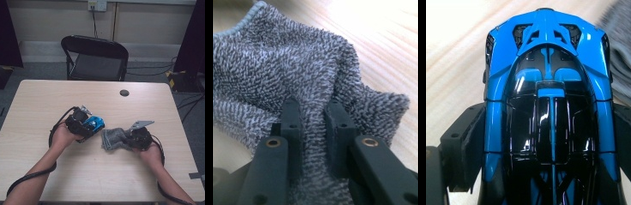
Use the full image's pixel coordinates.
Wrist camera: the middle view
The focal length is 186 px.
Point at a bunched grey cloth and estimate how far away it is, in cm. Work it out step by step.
Pixel: (254, 80)
Endpoints: (249, 148), (332, 33)
Span in pixels = √((332 - 249)² + (148 - 33)²) = 142 px
Real span ≈ 8.0 cm
Distance = focal length · real span / span in pixels = 186 · 8.0 / 142 = 10.5 cm
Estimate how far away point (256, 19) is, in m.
0.124
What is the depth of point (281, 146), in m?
0.067
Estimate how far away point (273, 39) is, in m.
0.124
